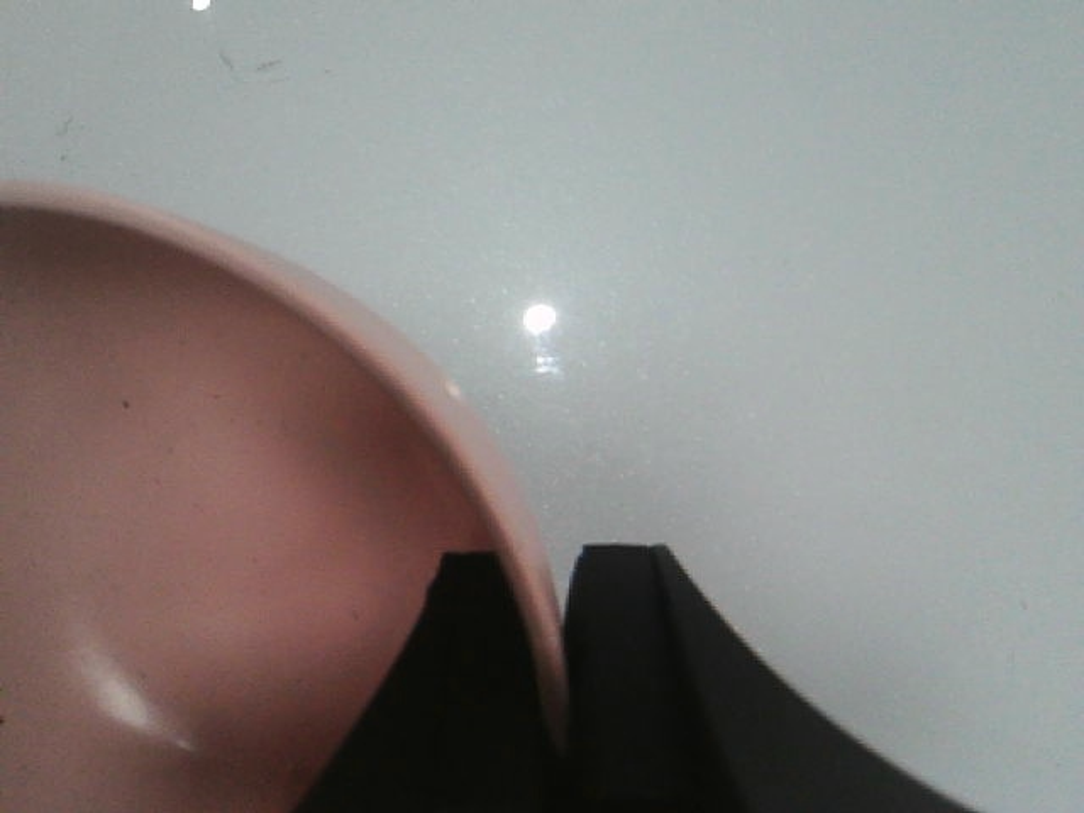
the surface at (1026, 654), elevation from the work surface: 0 cm
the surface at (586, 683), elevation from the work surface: 14 cm
